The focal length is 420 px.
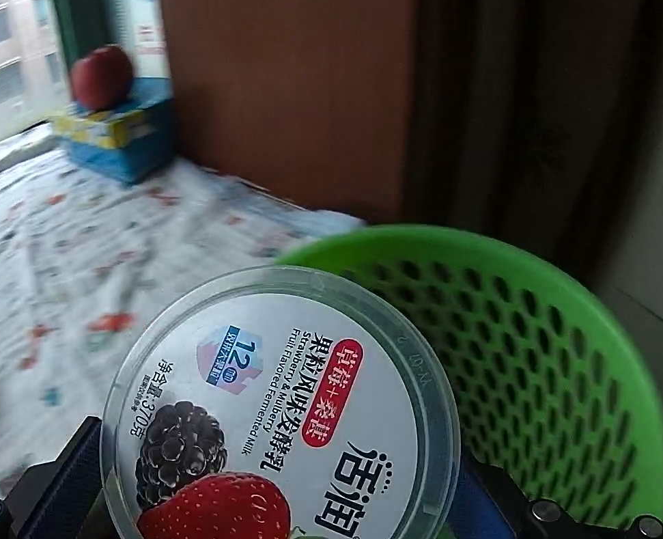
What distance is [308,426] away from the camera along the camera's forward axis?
3.35 inches

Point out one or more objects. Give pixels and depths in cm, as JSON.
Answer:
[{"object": "yogurt tub", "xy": [279, 436], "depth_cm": 8.5}]

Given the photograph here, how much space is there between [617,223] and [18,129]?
41.37 inches

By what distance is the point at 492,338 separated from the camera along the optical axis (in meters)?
0.307

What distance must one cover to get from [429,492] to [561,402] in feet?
0.801

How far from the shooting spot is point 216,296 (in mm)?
104

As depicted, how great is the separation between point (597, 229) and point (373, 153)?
44.2 centimetres

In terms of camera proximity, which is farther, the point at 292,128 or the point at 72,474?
the point at 292,128

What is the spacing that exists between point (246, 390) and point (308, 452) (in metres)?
0.020

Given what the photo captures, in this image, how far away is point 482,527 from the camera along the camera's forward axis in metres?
0.073

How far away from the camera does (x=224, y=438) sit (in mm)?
87

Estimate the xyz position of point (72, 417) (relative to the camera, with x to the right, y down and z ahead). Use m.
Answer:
(-0.160, 0.091, 0.214)

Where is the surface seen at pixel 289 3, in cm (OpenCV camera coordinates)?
(-2.4, -21.1, 28.5)

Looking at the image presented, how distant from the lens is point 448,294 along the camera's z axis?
12.01 inches

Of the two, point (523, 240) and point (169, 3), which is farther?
point (523, 240)

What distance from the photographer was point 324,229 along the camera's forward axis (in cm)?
35.0

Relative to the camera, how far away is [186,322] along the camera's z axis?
10.2cm
